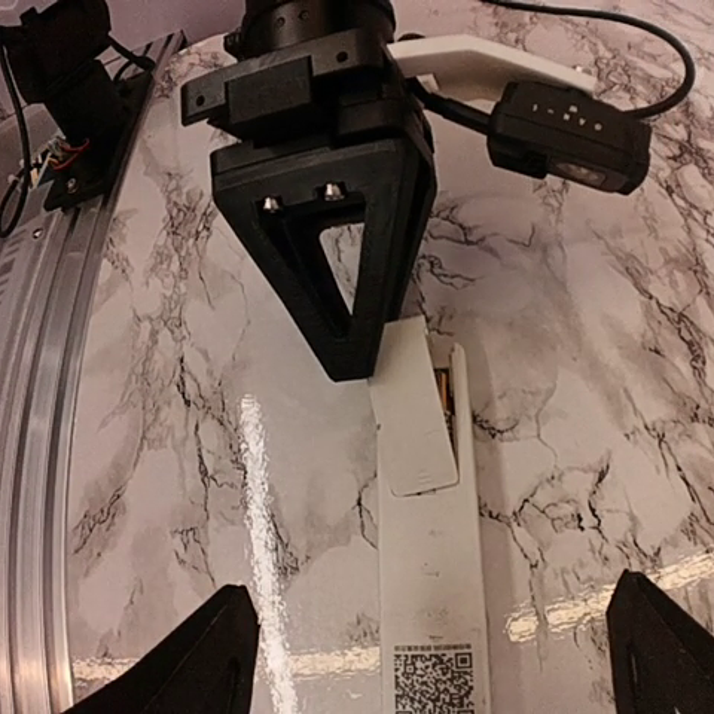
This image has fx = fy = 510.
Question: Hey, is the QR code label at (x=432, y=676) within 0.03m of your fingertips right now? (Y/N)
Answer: N

